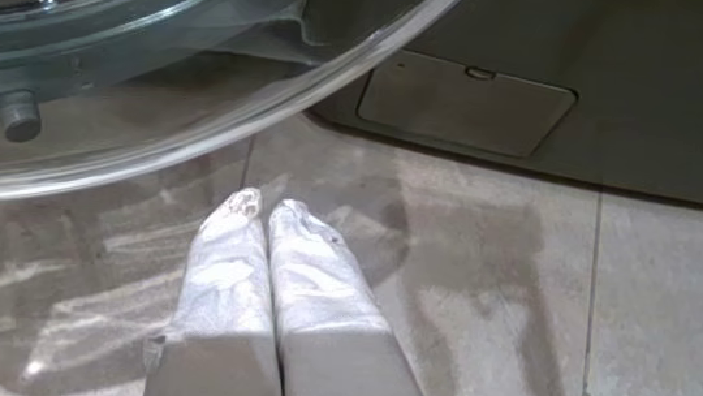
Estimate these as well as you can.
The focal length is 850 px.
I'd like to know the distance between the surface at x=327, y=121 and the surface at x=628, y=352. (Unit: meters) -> 0.342
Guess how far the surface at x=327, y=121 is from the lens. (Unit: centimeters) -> 83.1
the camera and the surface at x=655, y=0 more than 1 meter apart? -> no
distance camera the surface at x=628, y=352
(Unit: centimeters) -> 80.0
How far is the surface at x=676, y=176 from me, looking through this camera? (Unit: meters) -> 0.827
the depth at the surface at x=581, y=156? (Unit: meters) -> 0.814
